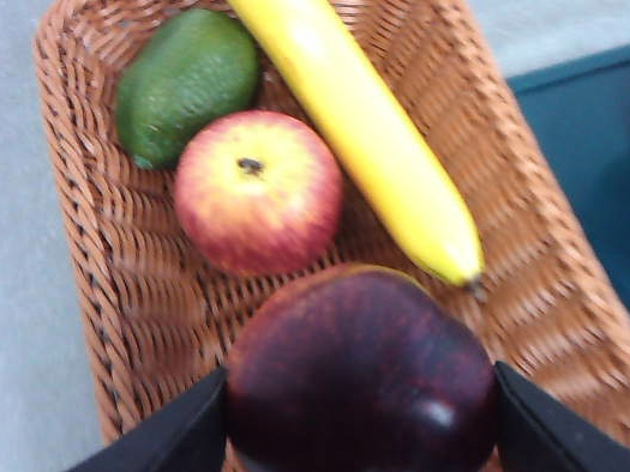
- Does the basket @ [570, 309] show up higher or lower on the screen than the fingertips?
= Higher.
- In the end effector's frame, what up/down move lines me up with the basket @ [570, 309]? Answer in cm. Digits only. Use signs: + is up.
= -3.0
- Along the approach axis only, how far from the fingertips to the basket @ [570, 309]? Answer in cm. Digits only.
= 9.5
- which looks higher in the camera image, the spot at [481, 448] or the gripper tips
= The gripper tips.
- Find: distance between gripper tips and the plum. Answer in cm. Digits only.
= 2.6
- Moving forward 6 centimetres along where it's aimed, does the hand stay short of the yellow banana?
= Yep.
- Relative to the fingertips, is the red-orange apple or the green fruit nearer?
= red-orange apple
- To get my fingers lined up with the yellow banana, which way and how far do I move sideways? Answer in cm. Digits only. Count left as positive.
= 0.5
